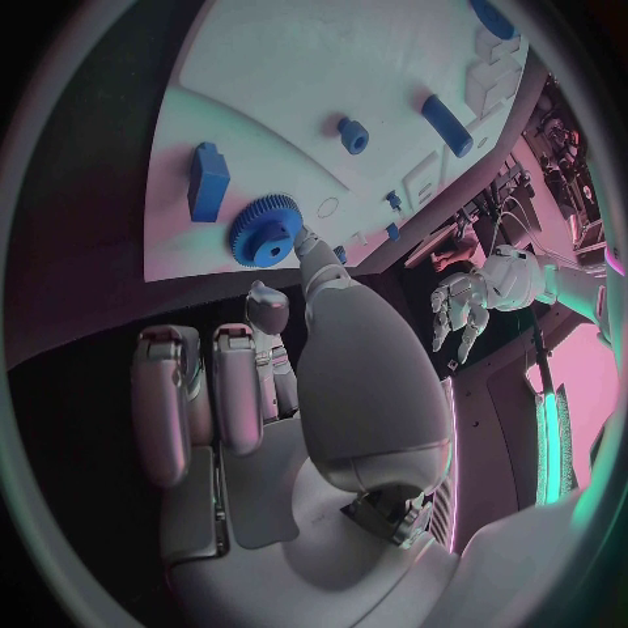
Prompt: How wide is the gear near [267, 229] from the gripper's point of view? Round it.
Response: 5 centimetres.

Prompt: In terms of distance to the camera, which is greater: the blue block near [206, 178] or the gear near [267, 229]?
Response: The gear.

